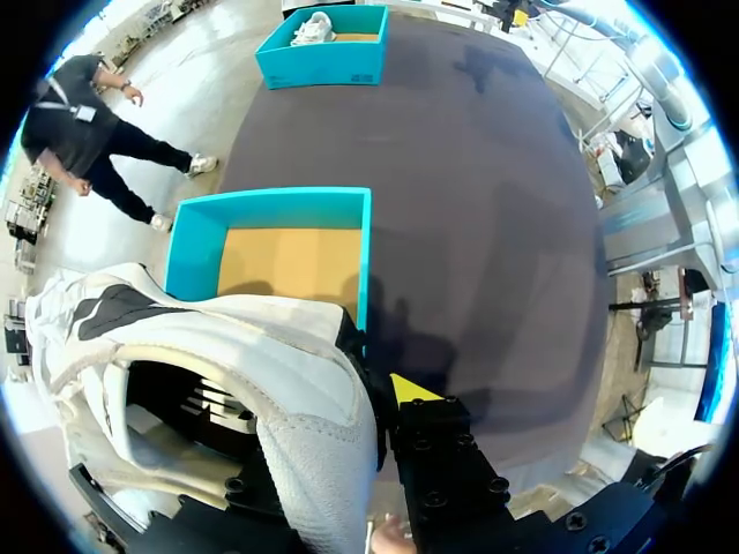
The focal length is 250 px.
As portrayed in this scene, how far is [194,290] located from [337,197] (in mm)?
284

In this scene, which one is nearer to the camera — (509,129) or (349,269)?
(349,269)

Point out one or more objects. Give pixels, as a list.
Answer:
- white sneaker [237, 346]

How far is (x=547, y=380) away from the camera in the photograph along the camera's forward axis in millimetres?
390

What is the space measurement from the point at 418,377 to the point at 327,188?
1.086 ft

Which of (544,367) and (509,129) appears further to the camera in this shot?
(509,129)

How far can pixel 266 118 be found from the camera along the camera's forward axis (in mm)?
457

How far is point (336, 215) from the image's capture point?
356mm

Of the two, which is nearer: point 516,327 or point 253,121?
point 516,327

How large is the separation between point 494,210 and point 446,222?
11.6 cm

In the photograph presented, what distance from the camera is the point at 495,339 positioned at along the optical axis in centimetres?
40.1

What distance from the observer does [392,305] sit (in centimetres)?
40.7

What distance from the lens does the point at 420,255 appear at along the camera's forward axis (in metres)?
0.417

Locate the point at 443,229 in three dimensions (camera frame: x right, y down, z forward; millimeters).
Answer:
(139, -97, 424)

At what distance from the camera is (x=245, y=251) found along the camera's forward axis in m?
0.412

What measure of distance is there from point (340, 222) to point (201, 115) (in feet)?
6.167

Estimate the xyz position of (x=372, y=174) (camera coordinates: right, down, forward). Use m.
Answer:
(0.008, -0.206, 0.435)

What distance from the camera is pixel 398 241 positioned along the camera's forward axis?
0.420 metres
